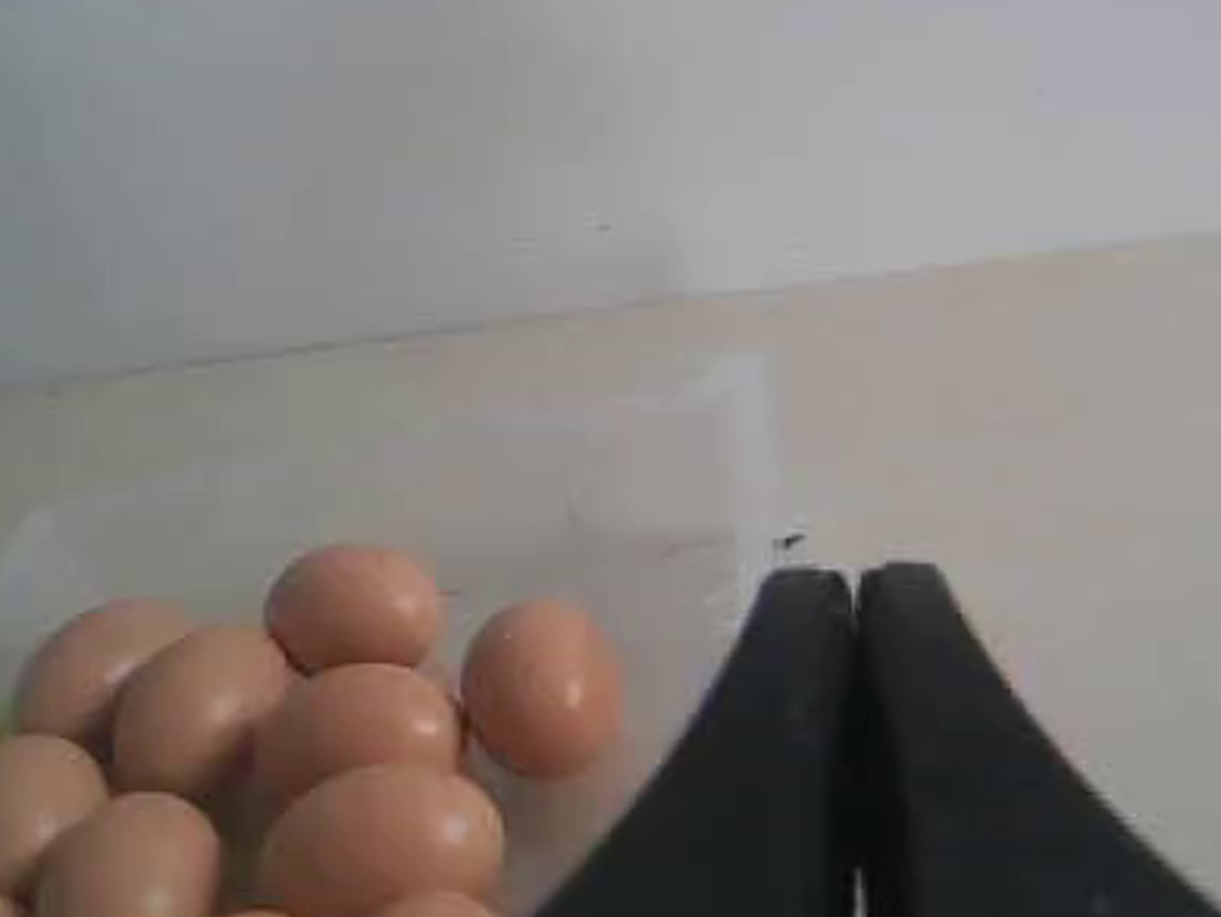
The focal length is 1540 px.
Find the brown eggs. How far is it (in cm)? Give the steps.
Position in the image: (308, 768)
Endpoints: (253, 765), (450, 703)
Apparent size = √((450 − 253)² + (765 − 703)²) = 207 px
Physical size ≈ 5.6 cm
Distance from the camera = focal length × physical size / apparent size = 1540 × 5.6 / 207 = 41.7 cm
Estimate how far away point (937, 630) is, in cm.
10.3
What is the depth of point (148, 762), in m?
0.417
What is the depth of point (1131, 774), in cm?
40.9
